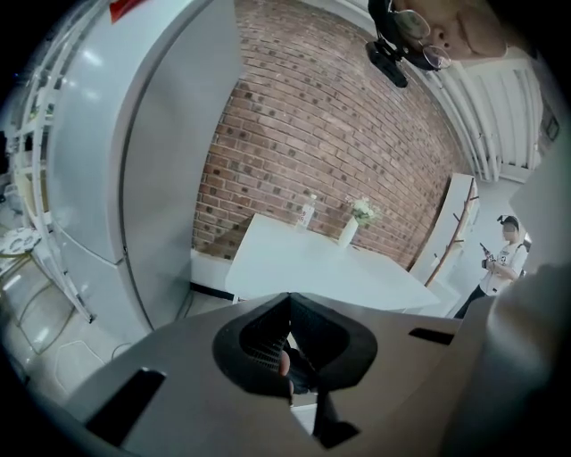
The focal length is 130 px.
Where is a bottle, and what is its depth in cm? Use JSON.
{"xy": [308, 210], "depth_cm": 70.6}
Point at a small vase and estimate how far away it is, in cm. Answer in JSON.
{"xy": [350, 230], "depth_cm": 76.0}
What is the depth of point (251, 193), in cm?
75.1
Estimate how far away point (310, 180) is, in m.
0.78
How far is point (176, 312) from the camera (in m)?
0.61
